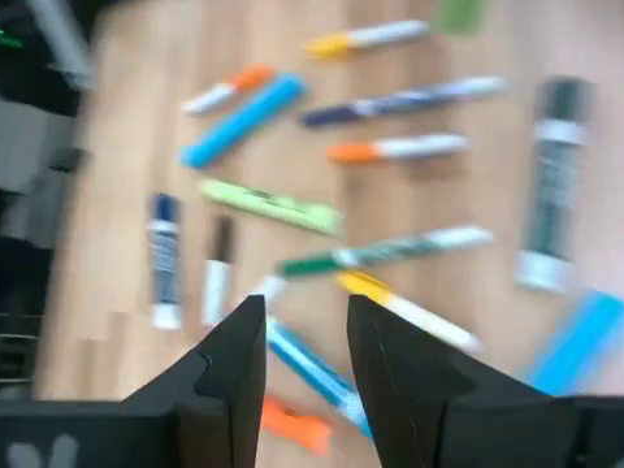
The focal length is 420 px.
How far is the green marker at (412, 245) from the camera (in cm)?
26.7
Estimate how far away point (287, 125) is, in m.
0.340
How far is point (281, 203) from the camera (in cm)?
30.7
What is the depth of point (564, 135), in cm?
22.8
